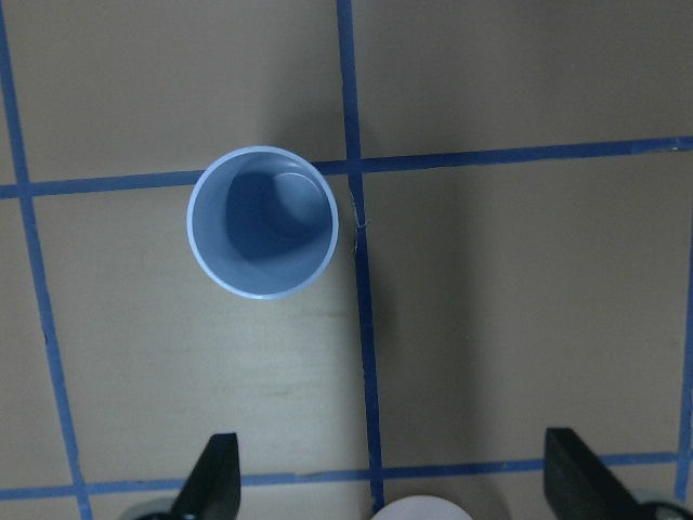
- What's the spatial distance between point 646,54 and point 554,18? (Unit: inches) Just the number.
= 2.7
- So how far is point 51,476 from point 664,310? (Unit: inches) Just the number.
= 20.3
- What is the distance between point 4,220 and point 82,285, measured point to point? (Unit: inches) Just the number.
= 2.9
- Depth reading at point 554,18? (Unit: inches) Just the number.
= 13.4
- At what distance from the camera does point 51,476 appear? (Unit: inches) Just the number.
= 16.8
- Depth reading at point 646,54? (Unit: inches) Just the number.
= 13.5
